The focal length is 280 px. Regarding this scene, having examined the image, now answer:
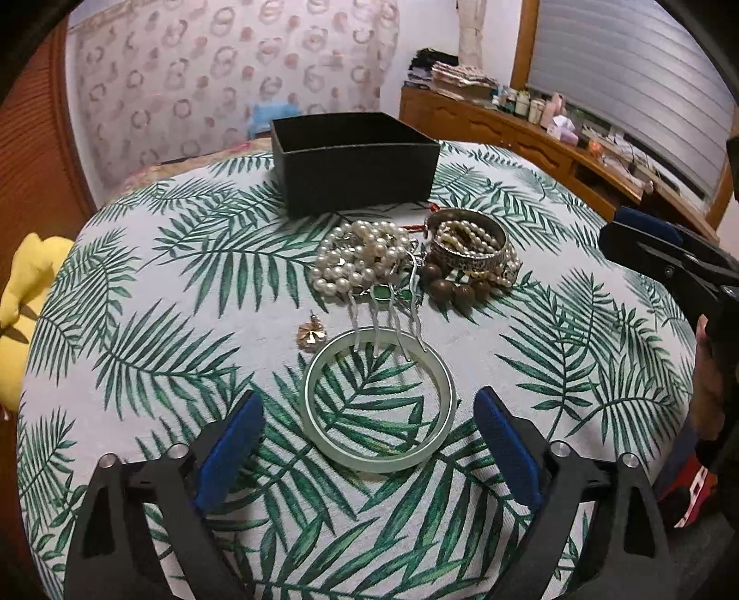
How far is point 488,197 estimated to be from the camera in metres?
0.27

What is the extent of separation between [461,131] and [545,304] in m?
1.70

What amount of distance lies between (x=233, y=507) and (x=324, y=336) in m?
0.10

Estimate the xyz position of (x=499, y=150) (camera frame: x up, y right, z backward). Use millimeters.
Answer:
(290, 231, -403)

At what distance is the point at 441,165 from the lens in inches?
12.18

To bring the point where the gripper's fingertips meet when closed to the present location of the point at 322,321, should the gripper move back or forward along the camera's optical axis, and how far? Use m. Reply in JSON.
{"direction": "forward", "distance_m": 0.023}

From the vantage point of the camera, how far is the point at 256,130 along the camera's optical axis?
151.7cm

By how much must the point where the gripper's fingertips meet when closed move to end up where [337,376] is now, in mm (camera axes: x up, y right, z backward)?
(5, -15, -3)

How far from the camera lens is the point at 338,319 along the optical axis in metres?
0.15

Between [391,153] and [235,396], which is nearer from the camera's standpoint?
[235,396]

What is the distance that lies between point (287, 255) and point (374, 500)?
0.509ft

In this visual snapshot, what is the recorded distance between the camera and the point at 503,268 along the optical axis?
0.577 ft

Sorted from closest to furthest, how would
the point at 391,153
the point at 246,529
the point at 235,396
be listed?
the point at 246,529 < the point at 235,396 < the point at 391,153

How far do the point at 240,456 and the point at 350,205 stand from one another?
195 millimetres

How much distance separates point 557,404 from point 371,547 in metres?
0.12

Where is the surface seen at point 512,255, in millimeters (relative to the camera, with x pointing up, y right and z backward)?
(46, 111, -197)

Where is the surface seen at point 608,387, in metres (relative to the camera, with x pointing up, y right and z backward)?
(-0.049, 0.160, -0.135)

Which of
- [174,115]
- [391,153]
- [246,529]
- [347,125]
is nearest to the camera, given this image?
[246,529]

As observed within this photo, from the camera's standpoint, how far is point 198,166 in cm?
98.0

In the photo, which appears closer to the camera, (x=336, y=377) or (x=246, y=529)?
(x=246, y=529)

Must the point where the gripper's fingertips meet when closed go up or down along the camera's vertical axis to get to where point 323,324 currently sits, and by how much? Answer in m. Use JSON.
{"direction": "up", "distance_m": 0.029}

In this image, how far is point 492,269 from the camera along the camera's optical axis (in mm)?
167

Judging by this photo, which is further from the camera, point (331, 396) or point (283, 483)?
point (331, 396)

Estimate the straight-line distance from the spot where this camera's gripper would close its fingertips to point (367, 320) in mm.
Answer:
41

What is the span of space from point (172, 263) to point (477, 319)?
217 mm

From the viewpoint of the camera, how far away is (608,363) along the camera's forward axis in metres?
0.15

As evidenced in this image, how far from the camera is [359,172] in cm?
19.6
